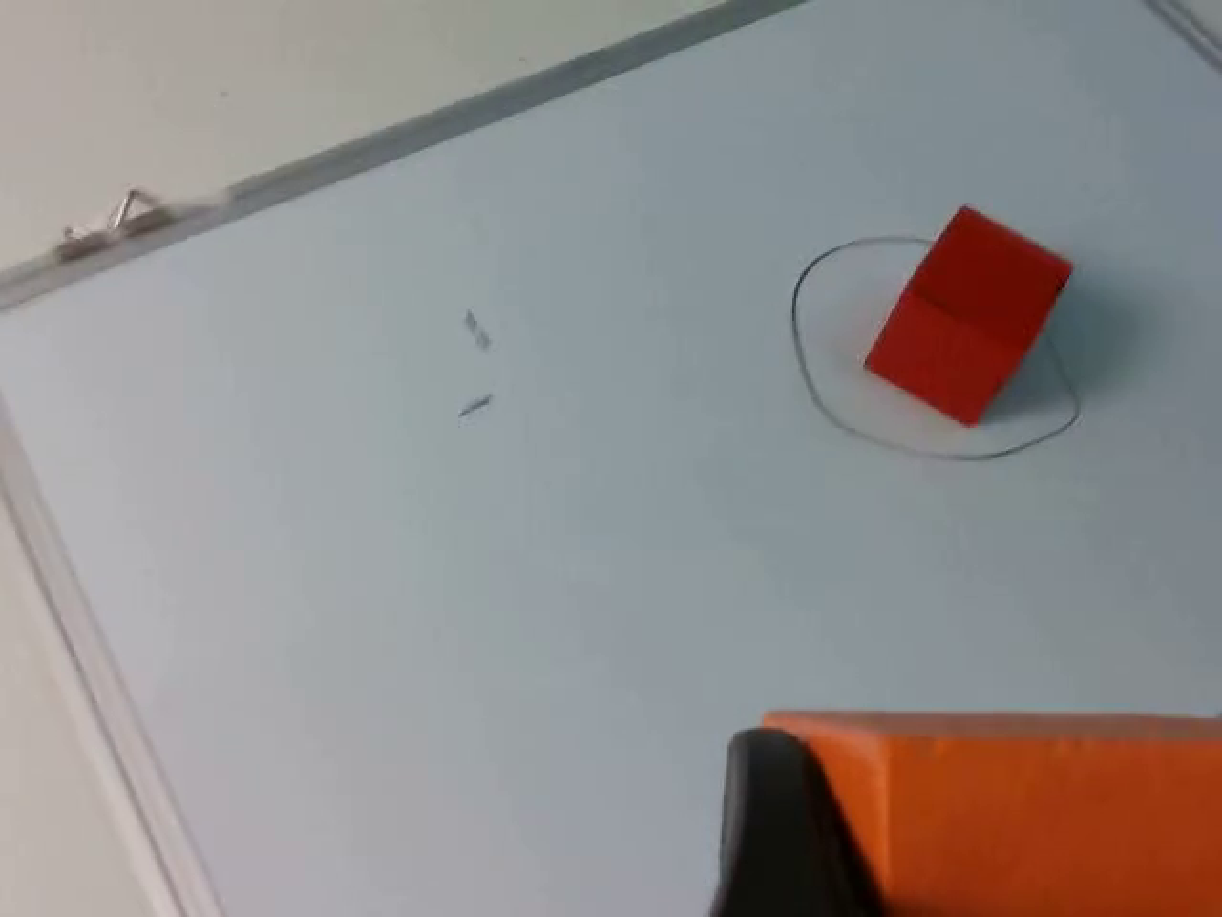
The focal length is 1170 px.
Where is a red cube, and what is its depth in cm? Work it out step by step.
Position in the image: (974, 306)
Opposite edges: (922, 399), (1014, 234)
Size in pixels = √((1014 − 922)² + (399 − 234)²) = 189 px
True size ≈ 7.1 cm
Depth = focal length × true size / size in pixels = 1170 × 7.1 / 189 = 44.0 cm
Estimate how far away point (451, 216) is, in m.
0.498
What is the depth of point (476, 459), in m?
0.444
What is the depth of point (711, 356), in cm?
47.6
